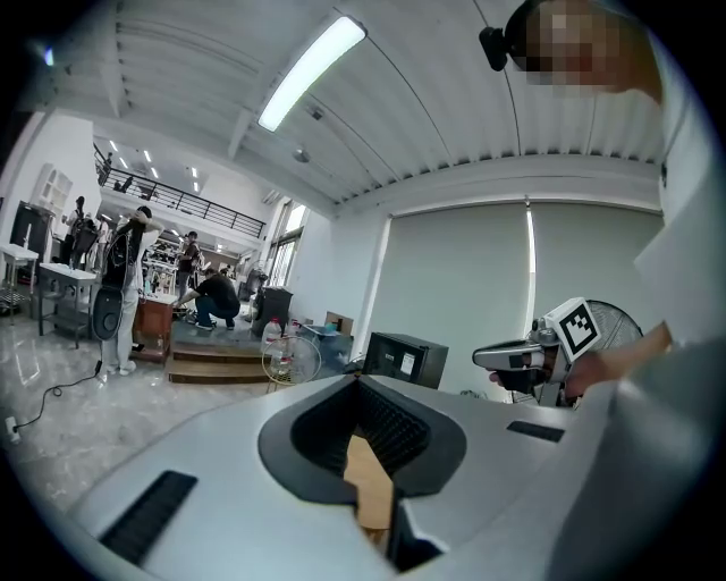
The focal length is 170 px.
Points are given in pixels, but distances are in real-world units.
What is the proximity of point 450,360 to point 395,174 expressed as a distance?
2.265 m

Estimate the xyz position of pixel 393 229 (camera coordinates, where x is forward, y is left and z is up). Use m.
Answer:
(2.337, -0.465, 0.838)

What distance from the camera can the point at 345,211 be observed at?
2816 mm

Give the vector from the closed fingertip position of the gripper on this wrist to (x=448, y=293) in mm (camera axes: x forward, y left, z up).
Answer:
(1565, -916, 3)

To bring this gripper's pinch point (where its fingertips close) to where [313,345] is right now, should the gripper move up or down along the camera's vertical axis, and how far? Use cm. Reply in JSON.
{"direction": "down", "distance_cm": 56.2}

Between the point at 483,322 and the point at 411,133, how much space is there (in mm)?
1947

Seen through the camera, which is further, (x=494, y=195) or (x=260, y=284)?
(x=260, y=284)

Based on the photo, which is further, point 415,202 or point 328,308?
point 328,308

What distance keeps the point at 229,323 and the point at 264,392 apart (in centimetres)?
157.9

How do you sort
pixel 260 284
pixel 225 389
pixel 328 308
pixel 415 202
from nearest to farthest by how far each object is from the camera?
pixel 225 389 → pixel 415 202 → pixel 328 308 → pixel 260 284

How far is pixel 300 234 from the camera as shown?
470.7 centimetres

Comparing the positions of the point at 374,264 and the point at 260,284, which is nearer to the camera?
the point at 374,264

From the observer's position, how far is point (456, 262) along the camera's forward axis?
1676 mm

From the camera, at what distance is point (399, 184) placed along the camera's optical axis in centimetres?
202.6

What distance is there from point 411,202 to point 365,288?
129.3 cm

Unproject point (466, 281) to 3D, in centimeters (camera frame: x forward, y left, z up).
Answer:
(156.8, -107.7, 6.7)

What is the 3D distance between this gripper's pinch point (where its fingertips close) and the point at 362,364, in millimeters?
1714

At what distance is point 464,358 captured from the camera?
4.700 ft

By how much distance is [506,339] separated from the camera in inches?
47.99

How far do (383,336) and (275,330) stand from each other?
6.060ft

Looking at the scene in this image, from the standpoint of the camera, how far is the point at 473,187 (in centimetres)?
149.3

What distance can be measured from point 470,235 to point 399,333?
1.355m

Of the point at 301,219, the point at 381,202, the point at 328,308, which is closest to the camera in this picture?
the point at 381,202

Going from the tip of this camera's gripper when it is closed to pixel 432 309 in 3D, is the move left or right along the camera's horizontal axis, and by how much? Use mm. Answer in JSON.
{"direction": "right", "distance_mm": 772}

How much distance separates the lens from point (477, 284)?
1.497m

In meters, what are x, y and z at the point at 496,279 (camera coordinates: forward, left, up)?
(1.380, -1.295, 0.084)

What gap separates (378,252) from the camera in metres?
2.273
